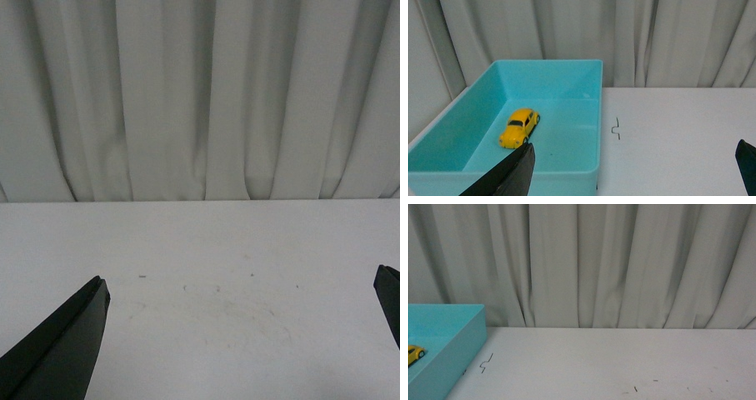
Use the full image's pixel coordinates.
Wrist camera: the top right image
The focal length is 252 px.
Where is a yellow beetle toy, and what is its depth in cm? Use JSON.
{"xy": [519, 127], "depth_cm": 44.4}
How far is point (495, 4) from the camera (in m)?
0.521
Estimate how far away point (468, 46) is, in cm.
54.1
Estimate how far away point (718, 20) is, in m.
0.546
